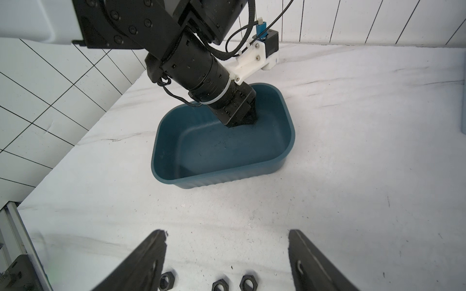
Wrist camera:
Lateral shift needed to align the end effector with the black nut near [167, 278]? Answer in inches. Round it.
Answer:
4 in to the left.
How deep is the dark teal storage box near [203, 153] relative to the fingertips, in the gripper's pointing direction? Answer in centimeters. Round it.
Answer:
~24 cm.
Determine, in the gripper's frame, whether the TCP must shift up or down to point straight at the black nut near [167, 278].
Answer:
Down.
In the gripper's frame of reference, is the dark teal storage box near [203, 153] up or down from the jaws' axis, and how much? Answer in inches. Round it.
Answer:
3 in down.
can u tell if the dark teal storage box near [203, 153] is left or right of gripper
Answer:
Left.
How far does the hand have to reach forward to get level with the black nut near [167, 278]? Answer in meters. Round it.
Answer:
~0.07 m.
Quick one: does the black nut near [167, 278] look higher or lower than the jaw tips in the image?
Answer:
Lower.
